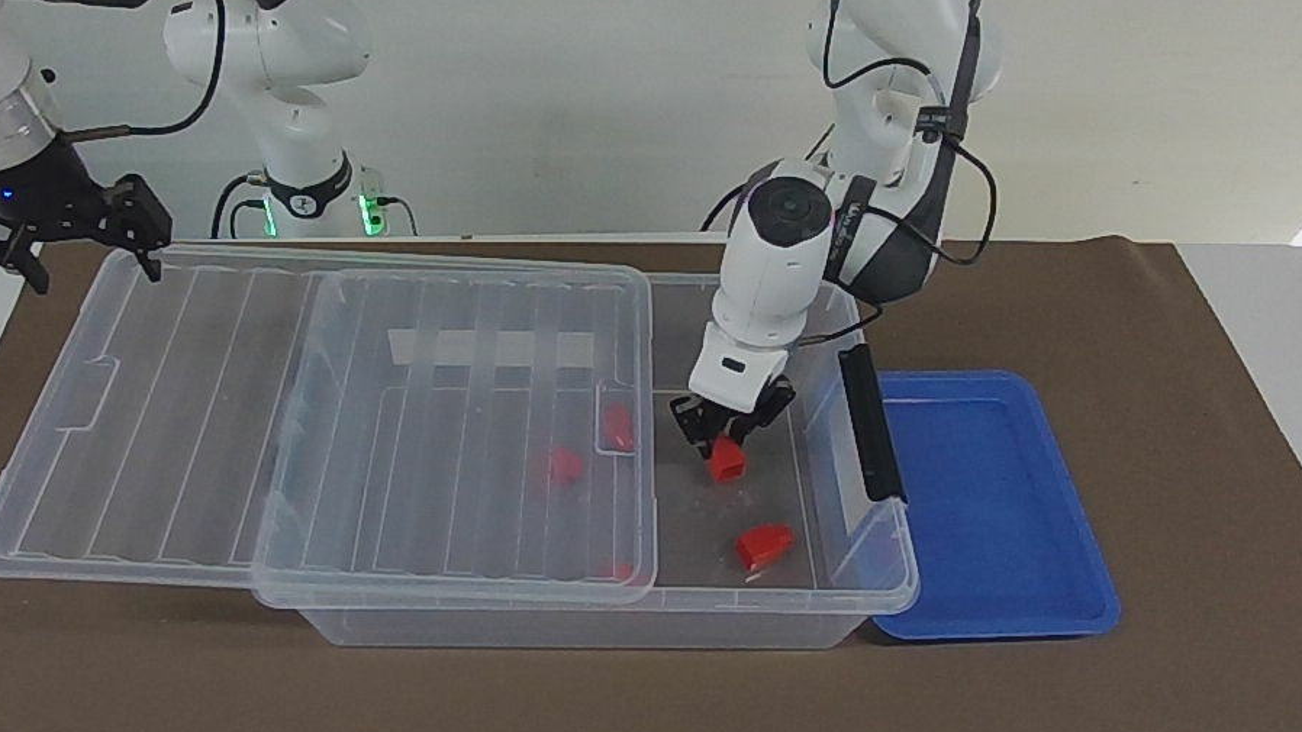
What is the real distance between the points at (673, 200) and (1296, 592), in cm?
136.7
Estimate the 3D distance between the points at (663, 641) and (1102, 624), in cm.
44.9
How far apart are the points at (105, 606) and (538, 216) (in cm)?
134.3
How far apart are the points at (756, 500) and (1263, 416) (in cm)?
65.3
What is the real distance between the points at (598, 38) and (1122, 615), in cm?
130.6
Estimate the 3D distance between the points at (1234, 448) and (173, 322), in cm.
121.5
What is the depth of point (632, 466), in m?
0.824
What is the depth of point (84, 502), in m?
0.785
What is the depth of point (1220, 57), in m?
1.755
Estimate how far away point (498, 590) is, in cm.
74.8
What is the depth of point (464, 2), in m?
1.611
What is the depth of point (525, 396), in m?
0.872
